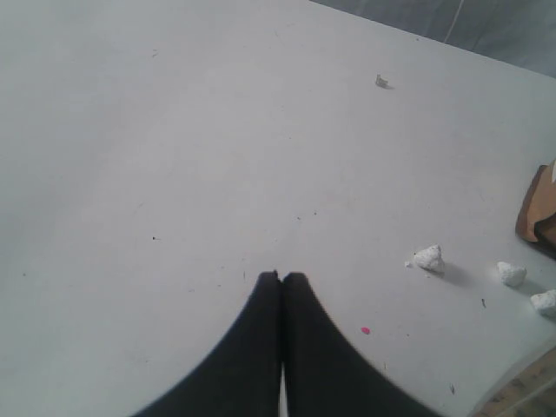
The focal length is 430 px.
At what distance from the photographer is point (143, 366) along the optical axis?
229 millimetres

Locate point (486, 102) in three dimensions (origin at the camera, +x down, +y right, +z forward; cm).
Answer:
(-10.9, 26.1, 53.6)

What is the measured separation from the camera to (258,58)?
502 millimetres

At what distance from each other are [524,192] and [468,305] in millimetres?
172

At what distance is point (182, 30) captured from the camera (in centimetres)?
51.3

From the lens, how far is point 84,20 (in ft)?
1.588

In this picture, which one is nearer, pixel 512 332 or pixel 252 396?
pixel 252 396

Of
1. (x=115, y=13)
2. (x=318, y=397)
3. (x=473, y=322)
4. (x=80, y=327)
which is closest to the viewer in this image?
(x=318, y=397)

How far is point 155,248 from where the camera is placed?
0.283 metres

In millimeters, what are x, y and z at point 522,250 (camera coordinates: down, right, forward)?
(50, 201, 353)

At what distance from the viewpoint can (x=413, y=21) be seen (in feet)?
2.464

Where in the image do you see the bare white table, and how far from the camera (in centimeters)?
[175,130], 37.4 centimeters

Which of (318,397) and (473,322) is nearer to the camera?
(318,397)

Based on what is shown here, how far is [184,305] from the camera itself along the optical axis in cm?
25.9

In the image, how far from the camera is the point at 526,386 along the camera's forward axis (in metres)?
0.262

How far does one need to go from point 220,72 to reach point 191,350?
0.309m

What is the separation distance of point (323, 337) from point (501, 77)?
630mm

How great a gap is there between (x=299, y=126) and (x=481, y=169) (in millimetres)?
186
